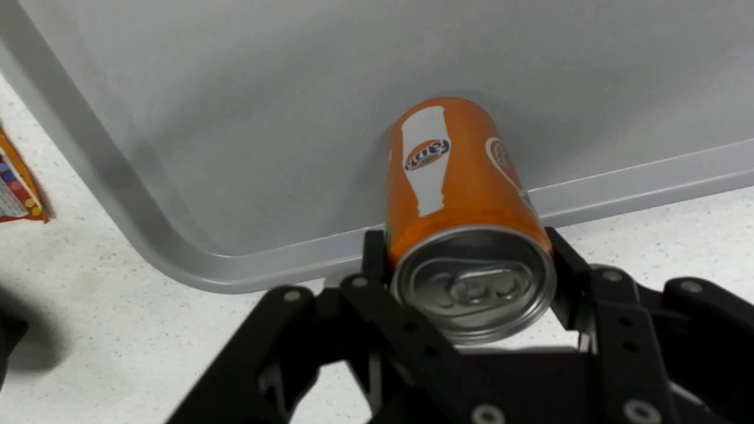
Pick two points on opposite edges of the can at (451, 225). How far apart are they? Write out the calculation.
Actual size ≈ 5.6 cm
Endpoints: (387, 255), (526, 191)
Apparent size = √((526 - 387)² + (255 - 191)²) = 153 px
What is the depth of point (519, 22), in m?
0.206
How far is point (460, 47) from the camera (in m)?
0.213
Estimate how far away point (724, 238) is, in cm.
27.8
